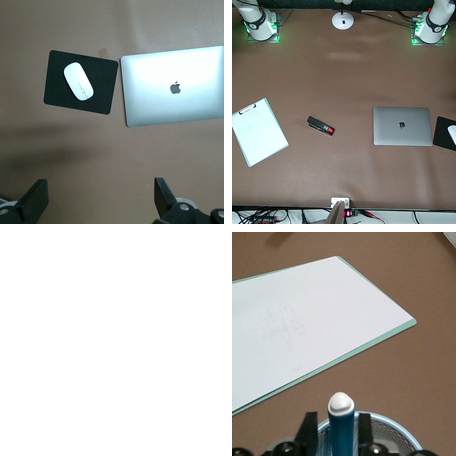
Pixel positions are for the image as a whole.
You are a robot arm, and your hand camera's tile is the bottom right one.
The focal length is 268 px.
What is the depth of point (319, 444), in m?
0.190
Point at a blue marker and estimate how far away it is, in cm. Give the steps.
Position in the image: (341, 438)
Opposite edges: (330, 442), (353, 442)
Span in the image = 353 - 330 = 23 px
Real span ~ 1.4 cm
Depth = focal length * real span / span in the image = 268 * 1.4 / 23 = 16.3 cm
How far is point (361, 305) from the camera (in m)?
0.428
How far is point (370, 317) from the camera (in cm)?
41.2
